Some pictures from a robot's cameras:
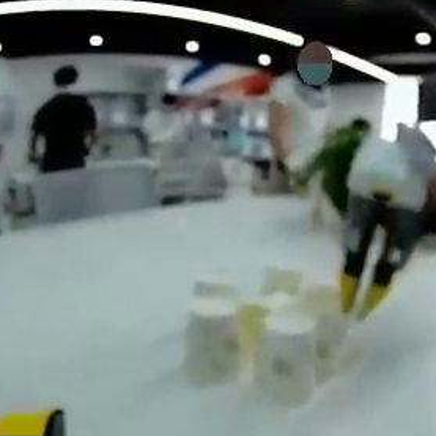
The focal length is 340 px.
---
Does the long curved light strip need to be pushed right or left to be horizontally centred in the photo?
Left.
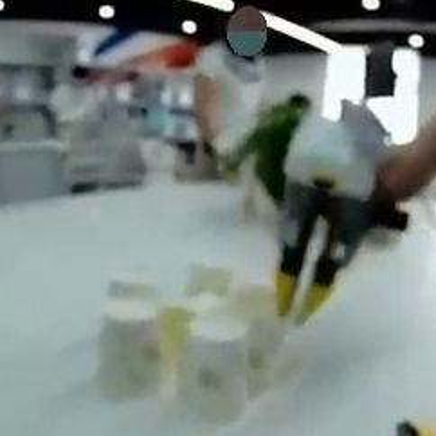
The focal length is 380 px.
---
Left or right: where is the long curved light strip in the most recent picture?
Right.
